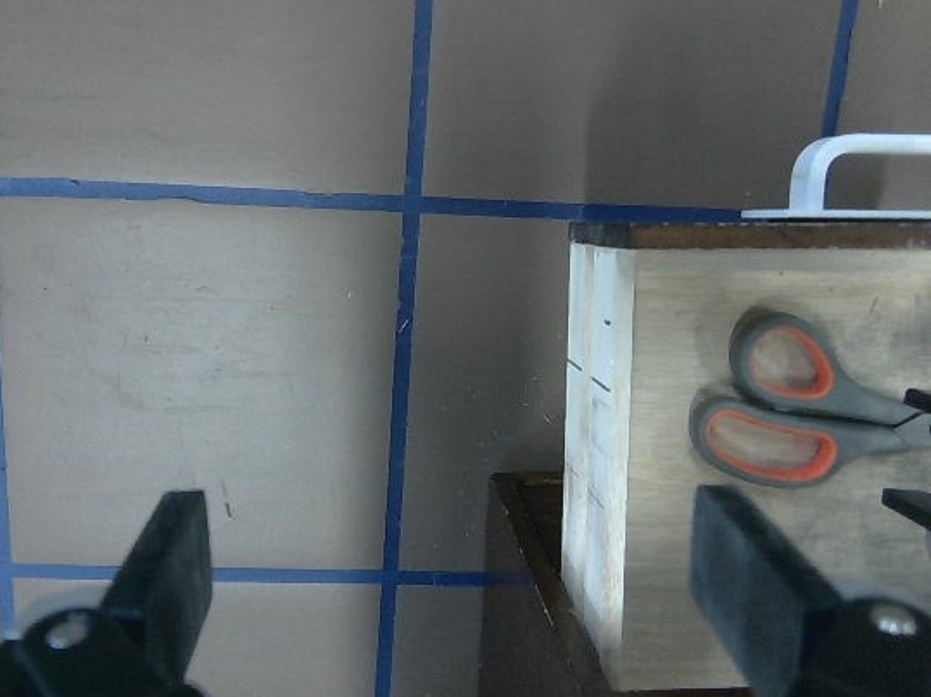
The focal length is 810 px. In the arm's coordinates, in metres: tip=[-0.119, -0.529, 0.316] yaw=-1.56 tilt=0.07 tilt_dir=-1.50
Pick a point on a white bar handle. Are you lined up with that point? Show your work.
White bar handle: pixel (810, 171)
Going straight down, the gripper lands at: (383, 258)
Error right in the image ≈ 0.163 m
Error up in the image ≈ 0.053 m
Image right, in the arm's axes = (cos(yaw), sin(yaw)) = (cos(-1.56), sin(-1.56)) = (0.011, -1.000)
Image up, in the arm's axes = (-sin(yaw), cos(yaw)) = (1.000, 0.011)
Move = error right * image right + error up * image up = 0.163 * (0.011, -1.000) + 0.053 * (1.000, 0.011) = (0.055, -0.162) m
Goal = tip + move = (-0.119, -0.529) + (0.055, -0.162) = (-0.064, -0.691) m
Length of the move = sqrt(0.055^2 + (-0.162)^2) = 0.171 m
Lined up (within 0.02 m)? 0.171 >= 0.02, so no
